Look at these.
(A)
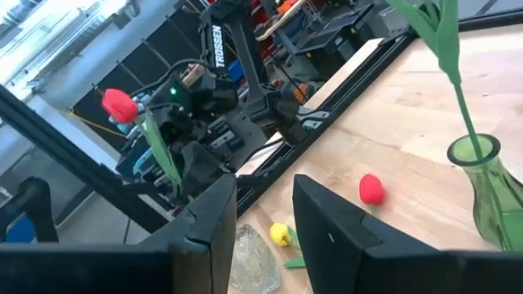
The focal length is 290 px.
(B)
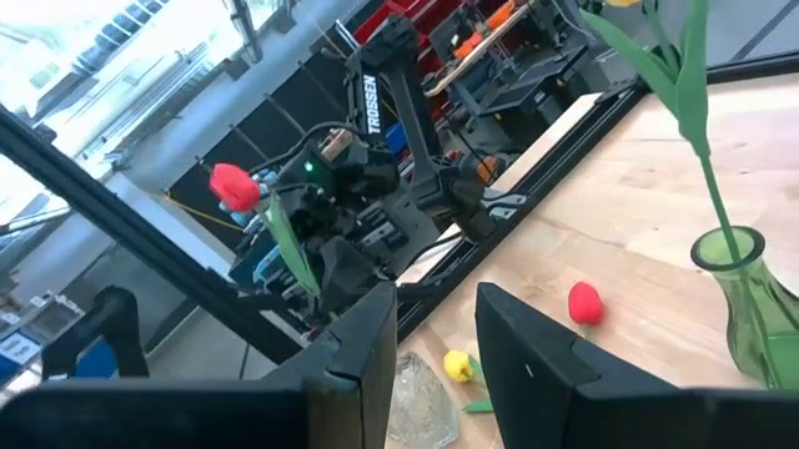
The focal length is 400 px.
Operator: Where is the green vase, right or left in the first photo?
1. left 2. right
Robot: 2. right
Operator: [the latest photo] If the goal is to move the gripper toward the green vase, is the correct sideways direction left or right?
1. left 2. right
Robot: 2. right
